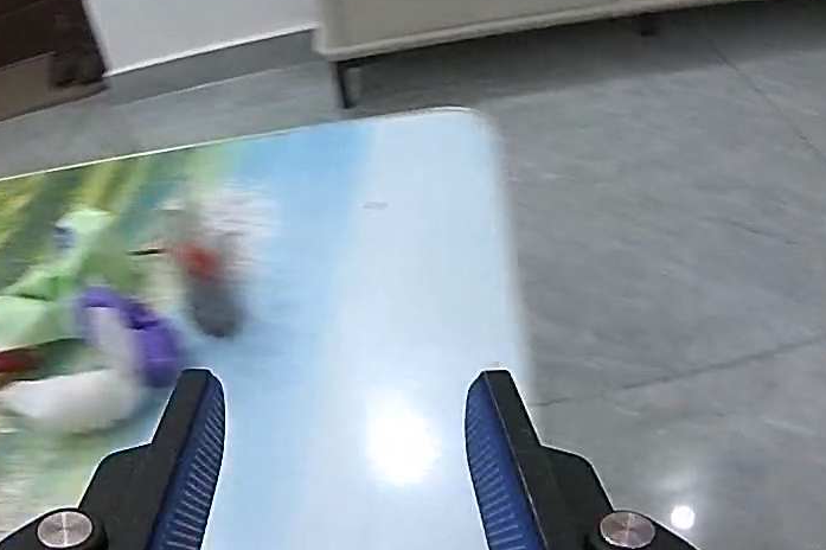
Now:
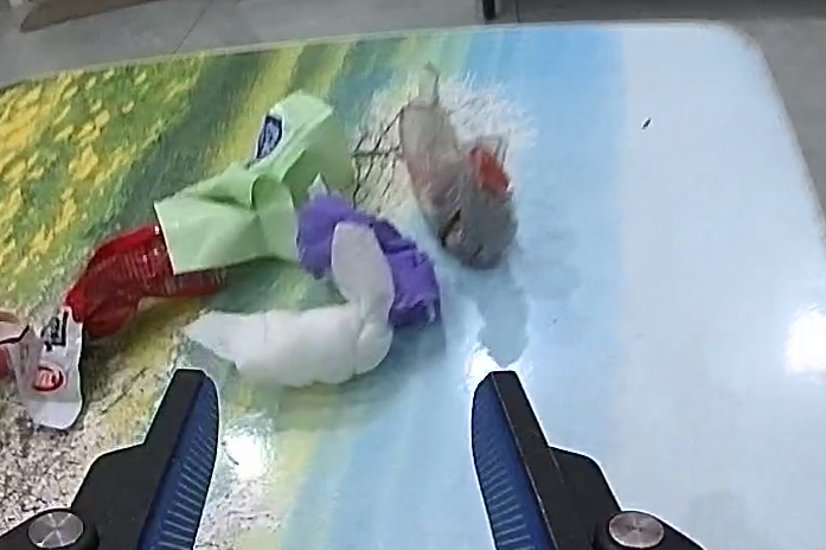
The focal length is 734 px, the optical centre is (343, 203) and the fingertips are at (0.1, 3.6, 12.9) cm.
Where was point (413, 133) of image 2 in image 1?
[176, 233]
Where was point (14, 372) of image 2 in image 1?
out of view
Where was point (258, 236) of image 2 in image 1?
[55, 322]
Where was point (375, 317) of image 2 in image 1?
[127, 378]
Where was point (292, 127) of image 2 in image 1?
[81, 235]
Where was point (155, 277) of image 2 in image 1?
out of view
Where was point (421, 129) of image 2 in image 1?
[171, 233]
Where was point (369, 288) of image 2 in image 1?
[121, 357]
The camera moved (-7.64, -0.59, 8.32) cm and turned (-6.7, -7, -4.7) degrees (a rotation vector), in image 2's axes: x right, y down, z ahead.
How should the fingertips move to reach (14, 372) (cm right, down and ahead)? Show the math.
Match in image 1: out of view, so can't triangulate
Depth by eye ≈ 29.0 cm
Right of the camera ≈ -14.3 cm
Down from the camera ≈ 7.4 cm
Offset = (right, down, depth) − fingertips = (-14.3, 7.4, 29.0) − (0.1, 3.6, 12.9) = (-14.4, 3.8, 16.1) cm
Would closing now pinch that exact spot? no
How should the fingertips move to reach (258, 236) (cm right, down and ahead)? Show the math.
Match in image 1: (55, 322)
Lens distortion: too large to triangulate
Depth by eye ≈ 31.4 cm
Right of the camera = (x − centre x) × depth / focal length = (258 − 343) × 31.4 / 734 = -3.6 cm
Down from the camera = (y − centre y) × depth / focal length = (236 − 203) × 31.4 / 734 = 1.4 cm
Offset = (right, down, depth) − fingertips = (-3.6, 1.4, 31.4) − (0.1, 3.6, 12.9) = (-3.7, -2.2, 18.5) cm
Would closing now pinch that exact spot? no
